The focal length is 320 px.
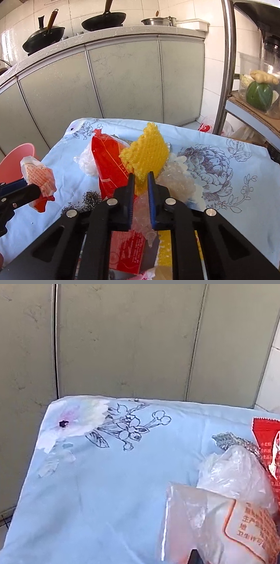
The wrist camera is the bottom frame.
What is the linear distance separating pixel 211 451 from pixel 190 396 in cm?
69.4

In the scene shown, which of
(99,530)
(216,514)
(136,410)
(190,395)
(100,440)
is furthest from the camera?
(190,395)

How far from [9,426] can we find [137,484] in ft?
1.65

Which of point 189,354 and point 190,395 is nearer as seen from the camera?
point 189,354

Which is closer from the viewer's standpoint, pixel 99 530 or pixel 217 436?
pixel 99 530

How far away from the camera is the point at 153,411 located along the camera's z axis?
33.2 cm

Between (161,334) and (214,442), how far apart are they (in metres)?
0.55

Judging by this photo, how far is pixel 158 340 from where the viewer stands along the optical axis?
80.2 cm

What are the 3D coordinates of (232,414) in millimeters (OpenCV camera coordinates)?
(101, -12, 341)

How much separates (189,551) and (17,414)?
636 millimetres

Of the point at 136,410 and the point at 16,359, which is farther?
the point at 16,359

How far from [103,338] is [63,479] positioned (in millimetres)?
506

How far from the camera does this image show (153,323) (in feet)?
2.51

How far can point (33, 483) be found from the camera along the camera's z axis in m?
0.26

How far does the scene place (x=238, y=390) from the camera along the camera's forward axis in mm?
1112

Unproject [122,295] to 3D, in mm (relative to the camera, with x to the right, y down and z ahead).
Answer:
(-55, -283, 678)

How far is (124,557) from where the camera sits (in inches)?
8.17

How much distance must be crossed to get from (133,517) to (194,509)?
131 mm

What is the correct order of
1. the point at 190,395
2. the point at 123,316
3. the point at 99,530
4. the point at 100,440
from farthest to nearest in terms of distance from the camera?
1. the point at 190,395
2. the point at 123,316
3. the point at 100,440
4. the point at 99,530

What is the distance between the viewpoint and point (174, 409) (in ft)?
1.10

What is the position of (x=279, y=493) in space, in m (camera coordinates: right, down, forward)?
(0.093, 0.046, 0.197)

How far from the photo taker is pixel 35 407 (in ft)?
2.27

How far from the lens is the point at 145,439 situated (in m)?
0.31
